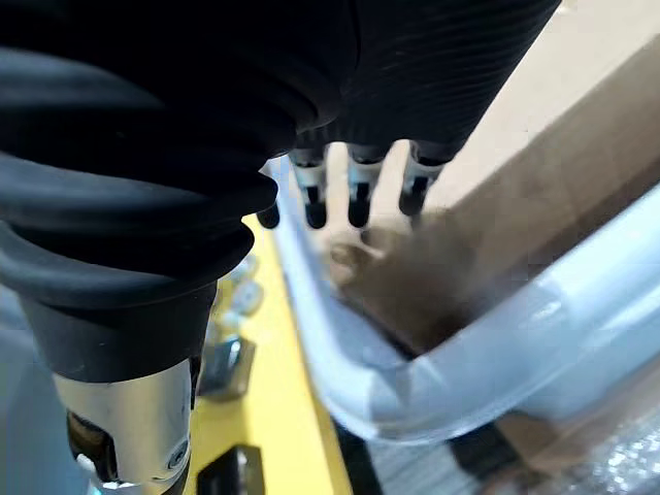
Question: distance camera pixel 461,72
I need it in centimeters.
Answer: 7.0 cm

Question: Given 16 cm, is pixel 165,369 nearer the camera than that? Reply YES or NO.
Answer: YES

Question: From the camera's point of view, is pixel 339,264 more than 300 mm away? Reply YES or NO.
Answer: NO

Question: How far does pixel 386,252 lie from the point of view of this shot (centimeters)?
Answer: 17.3 cm

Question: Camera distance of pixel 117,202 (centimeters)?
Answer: 4.7 cm

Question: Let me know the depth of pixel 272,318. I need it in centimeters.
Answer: 62.2 cm

